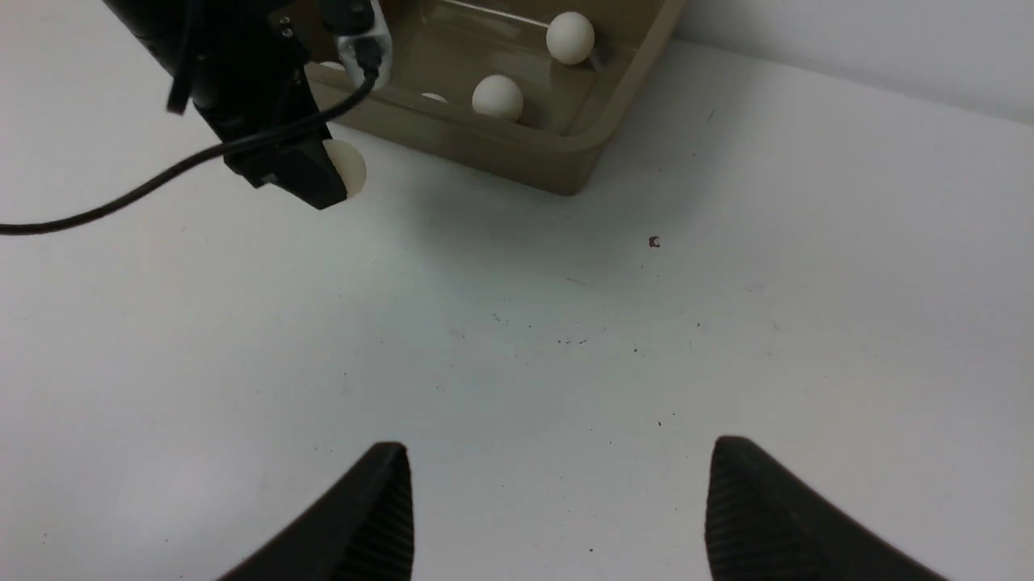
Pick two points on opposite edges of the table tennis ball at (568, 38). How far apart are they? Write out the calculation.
True size: about 3.9 cm
Endpoints: (546, 38), (594, 38)
Size in the image = 594 - 546 = 48 px
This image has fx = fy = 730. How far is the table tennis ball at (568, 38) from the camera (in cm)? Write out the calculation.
Depth = focal length * true size / size in the image = 730 * 3.9 / 48 = 59.3 cm
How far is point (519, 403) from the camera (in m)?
0.47
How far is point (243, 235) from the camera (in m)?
0.56
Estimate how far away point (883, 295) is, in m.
0.49
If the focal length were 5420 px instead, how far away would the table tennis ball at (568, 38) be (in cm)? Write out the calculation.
Depth = focal length * true size / size in the image = 5420 * 3.9 / 48 = 440.4 cm
